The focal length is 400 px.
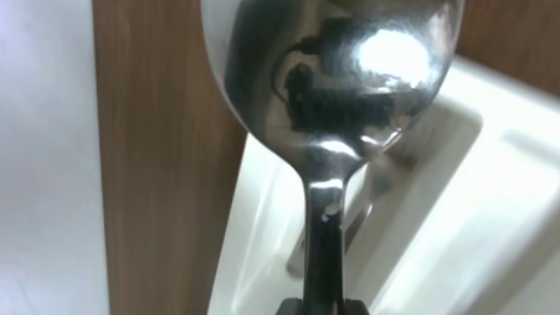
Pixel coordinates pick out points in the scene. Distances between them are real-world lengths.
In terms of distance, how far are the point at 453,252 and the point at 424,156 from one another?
8.1 cm

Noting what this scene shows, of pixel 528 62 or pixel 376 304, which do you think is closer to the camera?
pixel 528 62

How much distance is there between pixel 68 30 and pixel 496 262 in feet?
1.157

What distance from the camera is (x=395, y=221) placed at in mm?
283

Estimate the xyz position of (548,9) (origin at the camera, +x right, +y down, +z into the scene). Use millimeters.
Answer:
(135, -75, 192)

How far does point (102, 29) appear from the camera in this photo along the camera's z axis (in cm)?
32.8

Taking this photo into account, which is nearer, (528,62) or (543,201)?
(528,62)

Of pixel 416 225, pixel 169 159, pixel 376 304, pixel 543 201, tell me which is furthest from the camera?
pixel 169 159

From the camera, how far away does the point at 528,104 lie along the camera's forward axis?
16.9 centimetres

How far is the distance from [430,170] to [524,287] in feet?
0.336

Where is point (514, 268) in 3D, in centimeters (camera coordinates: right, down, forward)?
(16.2, 7.6, 25.9)

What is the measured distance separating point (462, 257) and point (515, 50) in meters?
0.149

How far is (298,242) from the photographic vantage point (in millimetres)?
335

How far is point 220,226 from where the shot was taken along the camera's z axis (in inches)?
14.76

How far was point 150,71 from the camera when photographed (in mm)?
325

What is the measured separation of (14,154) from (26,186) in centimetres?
3.6

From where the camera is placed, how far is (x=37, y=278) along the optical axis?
1.316ft

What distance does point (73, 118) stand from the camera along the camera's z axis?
35.7 centimetres

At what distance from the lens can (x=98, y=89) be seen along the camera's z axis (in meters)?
0.360

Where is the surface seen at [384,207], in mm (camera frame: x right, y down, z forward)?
(76, 36, 284)

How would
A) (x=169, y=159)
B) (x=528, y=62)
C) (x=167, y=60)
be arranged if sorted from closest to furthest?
(x=528, y=62) → (x=167, y=60) → (x=169, y=159)

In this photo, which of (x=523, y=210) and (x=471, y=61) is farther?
(x=523, y=210)

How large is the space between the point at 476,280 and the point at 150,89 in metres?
0.291
